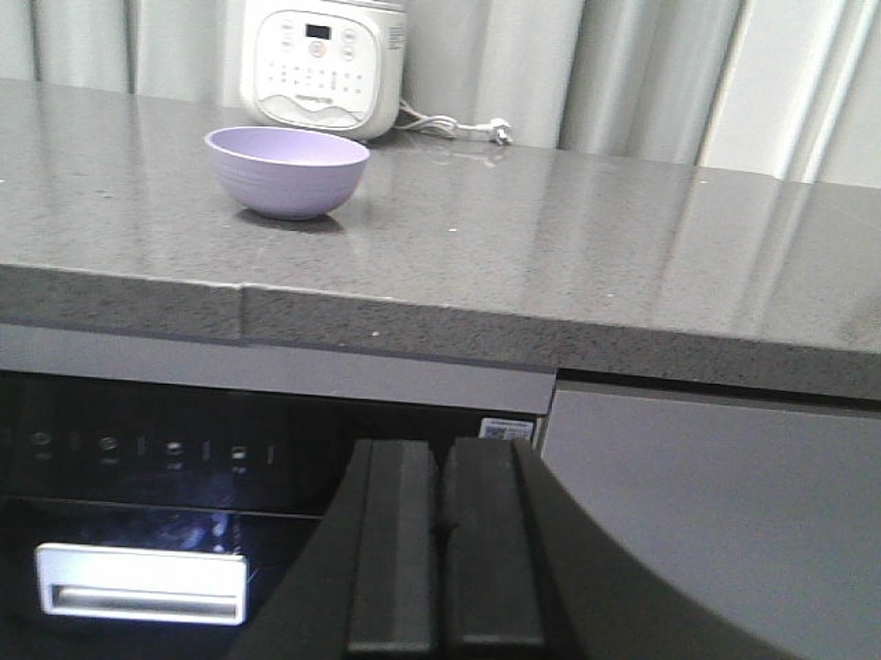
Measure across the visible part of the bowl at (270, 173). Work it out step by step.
Actual span ≈ 11.6 cm
Opposite edges: (215, 173), (361, 173)
Apparent span = 361 - 215 = 146 px
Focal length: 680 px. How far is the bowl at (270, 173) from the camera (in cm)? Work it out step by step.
Depth = focal length · actual span / apparent span = 680 · 11.6 / 146 = 54.0 cm
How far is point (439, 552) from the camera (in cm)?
8.8
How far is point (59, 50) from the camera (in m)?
1.001
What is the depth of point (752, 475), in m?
0.548
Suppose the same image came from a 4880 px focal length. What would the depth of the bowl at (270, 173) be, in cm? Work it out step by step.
Depth = focal length · actual span / apparent span = 4880 · 11.6 / 146 = 387.7 cm
